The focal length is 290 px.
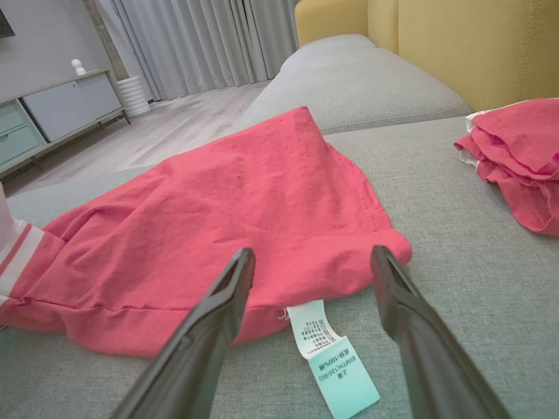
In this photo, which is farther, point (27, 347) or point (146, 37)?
point (146, 37)

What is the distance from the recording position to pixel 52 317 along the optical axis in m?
0.196

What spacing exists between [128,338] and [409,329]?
171 mm

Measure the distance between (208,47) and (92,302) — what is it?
3899 millimetres

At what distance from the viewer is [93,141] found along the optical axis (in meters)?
2.678

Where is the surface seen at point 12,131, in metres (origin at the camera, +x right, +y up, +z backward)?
(-1.684, 0.493, -1.953)

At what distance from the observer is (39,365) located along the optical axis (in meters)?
0.197

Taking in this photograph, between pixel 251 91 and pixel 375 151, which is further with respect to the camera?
pixel 251 91

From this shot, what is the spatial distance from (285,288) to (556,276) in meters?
0.165

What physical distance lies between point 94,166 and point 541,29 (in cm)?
228.5

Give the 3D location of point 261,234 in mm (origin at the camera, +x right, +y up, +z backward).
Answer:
(-12, -18, -206)

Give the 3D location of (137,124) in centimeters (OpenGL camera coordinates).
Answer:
(-131.9, 78.4, -287.0)

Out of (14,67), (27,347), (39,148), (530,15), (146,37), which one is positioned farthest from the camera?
(146,37)

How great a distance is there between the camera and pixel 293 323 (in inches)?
5.99

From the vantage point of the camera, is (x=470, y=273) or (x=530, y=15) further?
(x=530, y=15)

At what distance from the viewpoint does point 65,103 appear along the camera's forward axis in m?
2.326

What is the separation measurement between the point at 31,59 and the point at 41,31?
297mm

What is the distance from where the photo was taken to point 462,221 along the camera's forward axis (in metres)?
0.205

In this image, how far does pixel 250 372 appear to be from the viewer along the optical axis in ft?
0.513

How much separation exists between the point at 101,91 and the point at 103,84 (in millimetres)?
80

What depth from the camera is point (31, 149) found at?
2.055 metres

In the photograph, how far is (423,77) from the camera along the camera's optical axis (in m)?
0.727

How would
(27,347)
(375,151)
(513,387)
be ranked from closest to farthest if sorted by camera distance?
(513,387)
(27,347)
(375,151)
